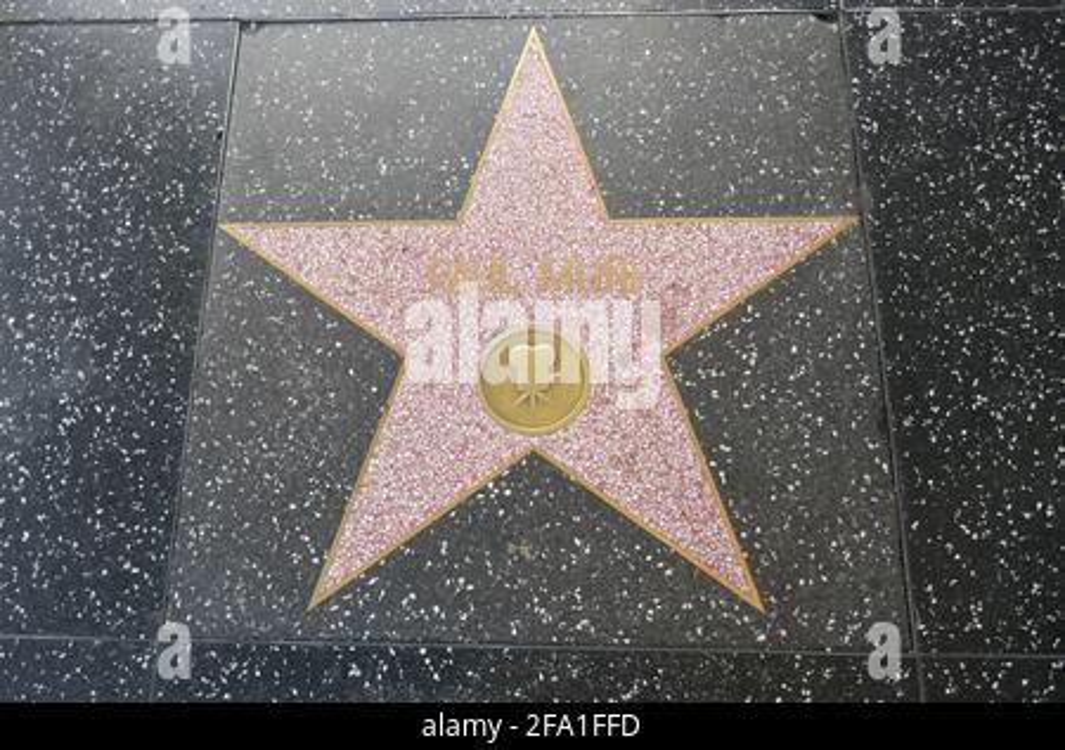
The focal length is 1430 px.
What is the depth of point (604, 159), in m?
1.91
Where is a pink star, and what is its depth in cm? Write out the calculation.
Pixel: (533, 230)
Endpoints: (244, 244), (850, 221)
Span in the image = √((850 − 244)² + (244 − 221)²) = 606 px
True span ≈ 78.9 cm
Depth = focal length × true span ÷ span in the image = 1430 × 78.9 ÷ 606 = 186.2 cm
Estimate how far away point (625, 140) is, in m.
1.92
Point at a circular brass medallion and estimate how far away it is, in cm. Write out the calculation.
Pixel: (533, 382)
Endpoints: (481, 363), (585, 398)
Span in the image = √((585 − 481)² + (398 − 363)²) = 110 px
True span ≈ 14.2 cm
Depth = focal length × true span ÷ span in the image = 1430 × 14.2 ÷ 110 = 184.6 cm
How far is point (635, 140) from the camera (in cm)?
192.0
